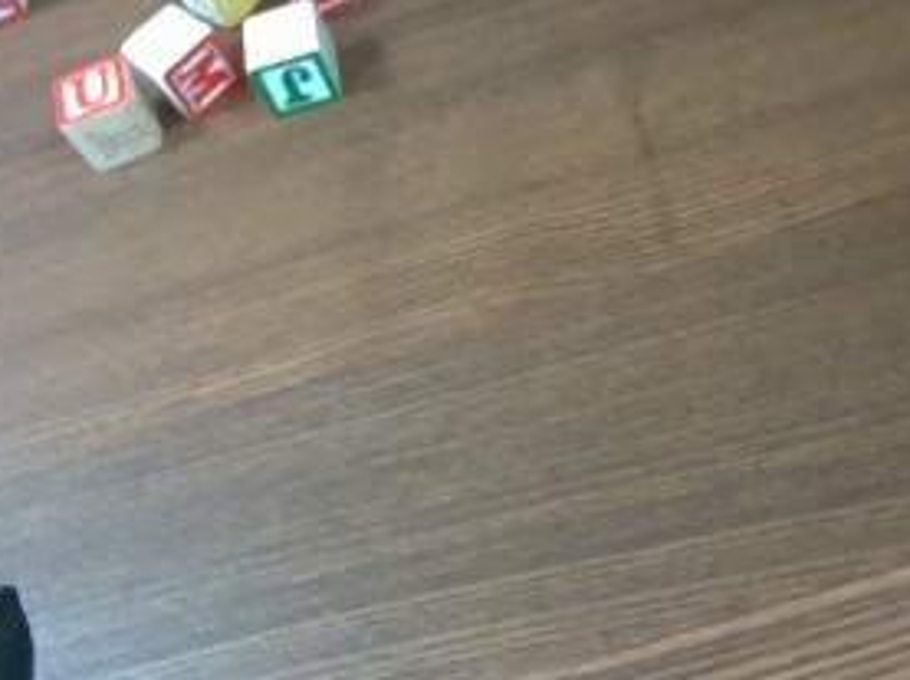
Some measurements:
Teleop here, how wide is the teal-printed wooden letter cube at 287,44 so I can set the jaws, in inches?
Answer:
1.3 inches
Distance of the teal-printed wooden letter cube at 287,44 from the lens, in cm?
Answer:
42.0 centimetres
